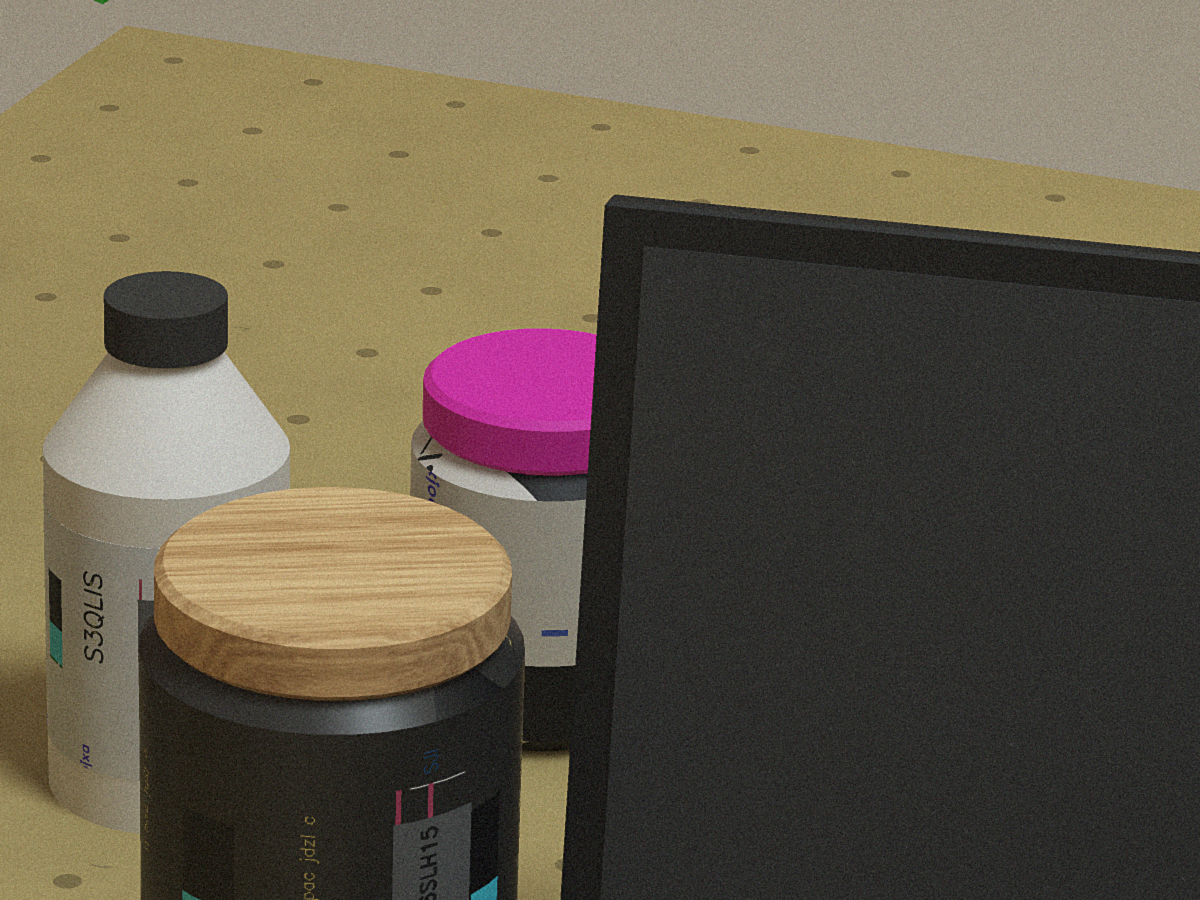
how about the jar at pixel column 330, row 704, is it farther than 7 feet from the camera
no

how about the spot at pixel column 170, row 406, is it farther than 2 feet from the camera
yes

how about the spot at pixel column 542, row 487, is it farther than 2 feet from the camera
yes

how about the spot at pixel column 748, row 601, is it farther than 1.5 feet from the camera
yes

how about the spot at pixel column 1062, row 44, is it farther than 20 feet from the camera
no

how about the spot at pixel column 954, row 215, is it farther than 2 feet from the camera
yes

